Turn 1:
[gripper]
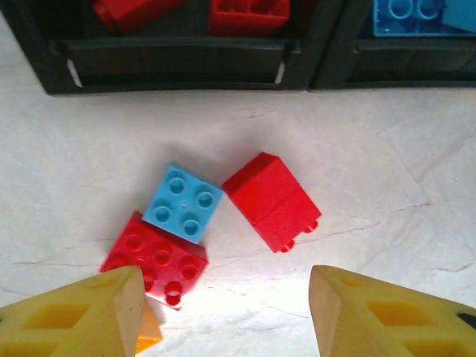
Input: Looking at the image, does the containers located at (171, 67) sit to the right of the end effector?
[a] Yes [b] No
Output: b
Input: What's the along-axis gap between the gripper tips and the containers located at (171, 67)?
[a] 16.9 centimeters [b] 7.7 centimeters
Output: b
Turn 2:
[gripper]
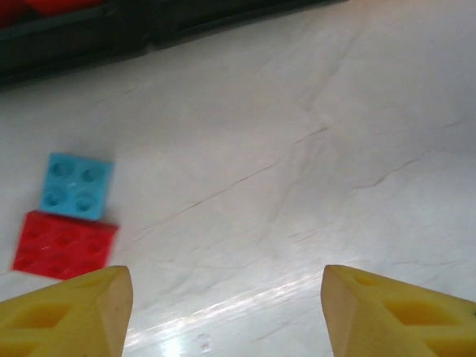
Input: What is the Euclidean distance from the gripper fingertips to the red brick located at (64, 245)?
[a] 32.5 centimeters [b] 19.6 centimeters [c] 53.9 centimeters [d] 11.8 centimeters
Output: d
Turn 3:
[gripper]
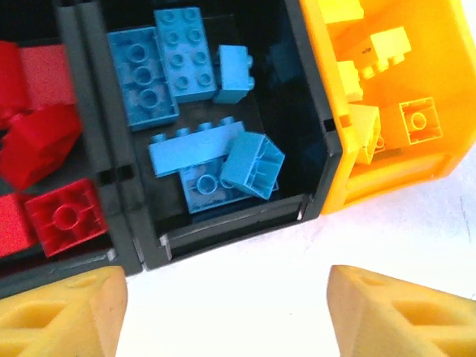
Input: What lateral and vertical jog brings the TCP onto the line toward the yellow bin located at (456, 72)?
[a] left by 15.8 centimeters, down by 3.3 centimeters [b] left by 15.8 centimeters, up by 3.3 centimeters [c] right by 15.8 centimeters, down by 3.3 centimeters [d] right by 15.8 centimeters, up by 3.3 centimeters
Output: d
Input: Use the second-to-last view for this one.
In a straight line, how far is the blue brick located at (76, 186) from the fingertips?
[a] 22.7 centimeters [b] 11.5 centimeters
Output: b
